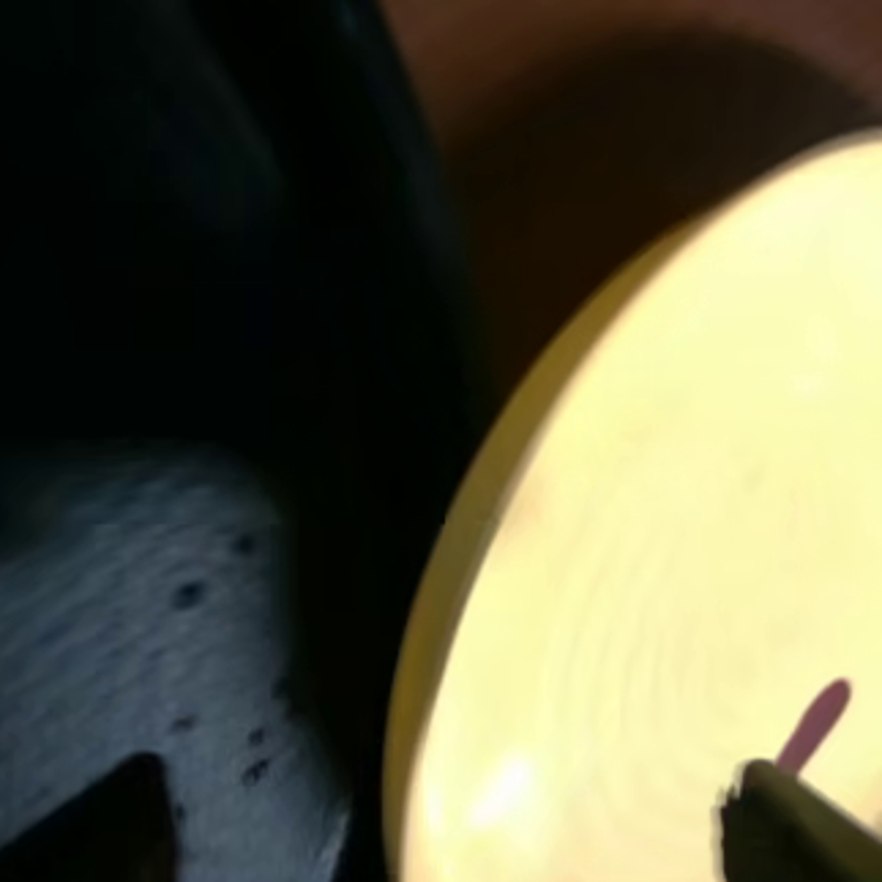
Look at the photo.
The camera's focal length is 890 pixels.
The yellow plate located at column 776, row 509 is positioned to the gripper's right.
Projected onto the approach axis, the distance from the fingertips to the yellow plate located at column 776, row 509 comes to 8.6cm.
